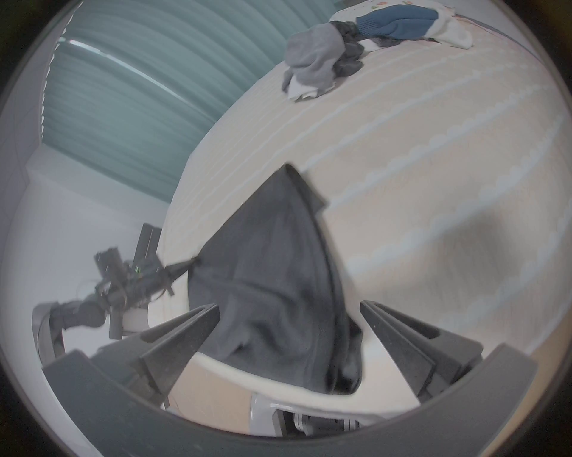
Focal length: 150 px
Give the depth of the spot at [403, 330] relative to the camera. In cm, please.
4.9 cm or so.
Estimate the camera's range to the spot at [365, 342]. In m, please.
0.103 m, roughly.
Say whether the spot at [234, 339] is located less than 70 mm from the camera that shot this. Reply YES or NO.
NO
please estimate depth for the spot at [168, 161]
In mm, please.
Close to 1538 mm.
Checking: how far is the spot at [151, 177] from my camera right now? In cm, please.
I'd say 168.5 cm.
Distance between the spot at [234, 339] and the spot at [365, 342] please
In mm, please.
The distance is about 154 mm.
